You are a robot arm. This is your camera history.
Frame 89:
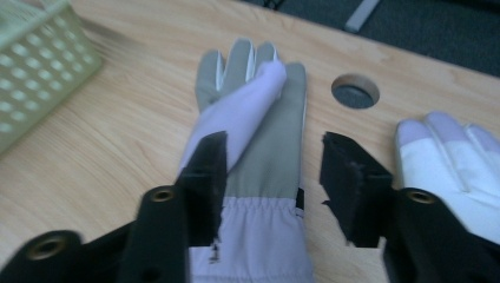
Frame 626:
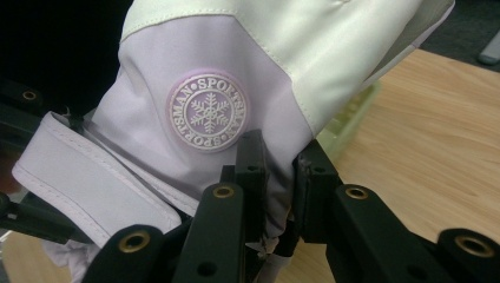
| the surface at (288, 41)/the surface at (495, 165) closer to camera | The surface at (288, 41). |
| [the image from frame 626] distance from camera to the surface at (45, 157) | 10.8 centimeters. |
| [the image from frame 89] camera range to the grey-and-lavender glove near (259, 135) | 21.9 centimeters. |
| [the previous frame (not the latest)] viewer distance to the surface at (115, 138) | 25.6 centimeters. |
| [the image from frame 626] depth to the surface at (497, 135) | 29.7 centimeters. |
